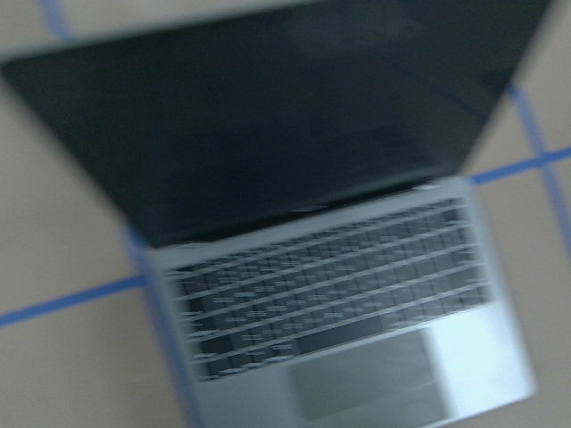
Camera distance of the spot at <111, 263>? Roughly 372 millimetres
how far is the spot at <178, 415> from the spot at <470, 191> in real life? Roughly 342 millimetres
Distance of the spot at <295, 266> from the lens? Roughly 381 millimetres
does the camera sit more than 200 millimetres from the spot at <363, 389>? Yes
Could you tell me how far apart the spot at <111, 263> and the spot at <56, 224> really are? Roughly 60 millimetres
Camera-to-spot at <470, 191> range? Roughly 399 millimetres
